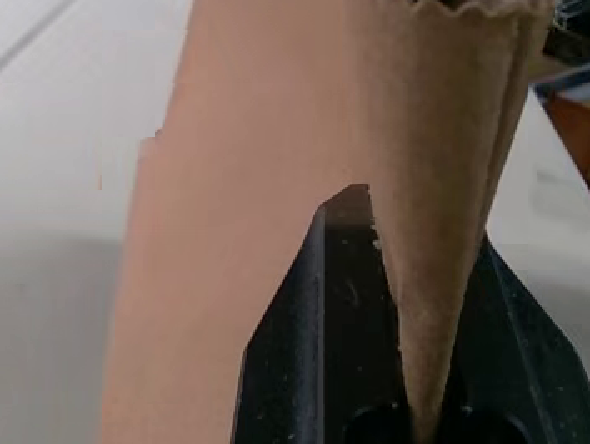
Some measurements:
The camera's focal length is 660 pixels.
Along the camera's viewing axis, pixel 255,424 is 5.9 cm out.
Along the camera's viewing axis, pixel 385,256 is 6.3 cm out.
From where the picture was taken, pixel 454,321 is about 6.0 cm away.
Looking through the camera, pixel 404,262 is about 6.0 cm away.
Of pixel 79,45 and pixel 364,266, the more distant from the viewpoint is pixel 79,45.
